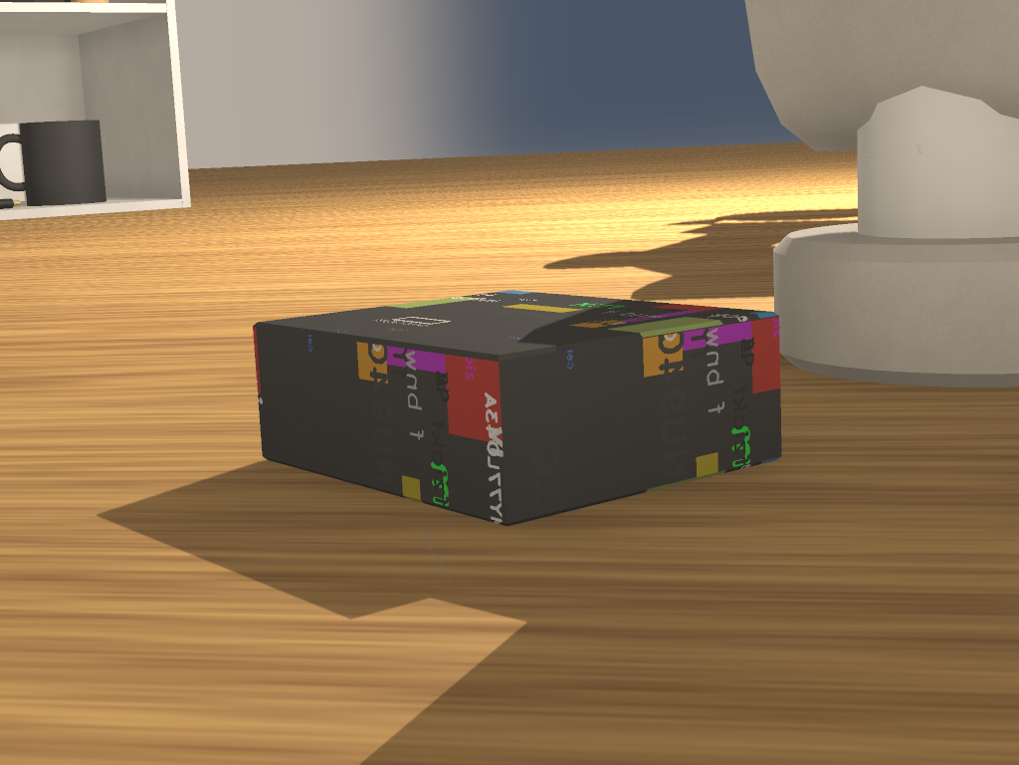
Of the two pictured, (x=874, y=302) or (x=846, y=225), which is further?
(x=846, y=225)

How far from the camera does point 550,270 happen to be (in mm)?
745

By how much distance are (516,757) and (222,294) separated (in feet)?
1.83

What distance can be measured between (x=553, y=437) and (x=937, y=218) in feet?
0.55

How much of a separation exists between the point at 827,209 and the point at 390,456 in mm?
899

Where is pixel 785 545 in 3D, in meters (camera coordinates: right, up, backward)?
(0.044, -0.026, -0.243)

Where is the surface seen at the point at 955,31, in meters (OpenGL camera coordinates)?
(0.109, 0.085, -0.371)

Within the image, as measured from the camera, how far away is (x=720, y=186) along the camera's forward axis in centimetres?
164.2

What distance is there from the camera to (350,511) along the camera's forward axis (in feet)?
0.91

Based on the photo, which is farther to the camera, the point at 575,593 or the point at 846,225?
the point at 846,225

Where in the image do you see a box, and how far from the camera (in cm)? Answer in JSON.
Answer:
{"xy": [520, 398], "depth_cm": 26.0}

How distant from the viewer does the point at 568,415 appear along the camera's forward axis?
0.27m

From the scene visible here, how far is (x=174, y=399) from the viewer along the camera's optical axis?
412mm

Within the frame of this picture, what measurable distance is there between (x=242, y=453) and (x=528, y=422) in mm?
97

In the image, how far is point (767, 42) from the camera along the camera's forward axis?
1.338 feet

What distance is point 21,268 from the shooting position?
0.93m

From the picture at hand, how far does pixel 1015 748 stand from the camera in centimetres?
16.1

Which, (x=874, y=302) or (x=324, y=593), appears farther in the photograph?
(x=874, y=302)
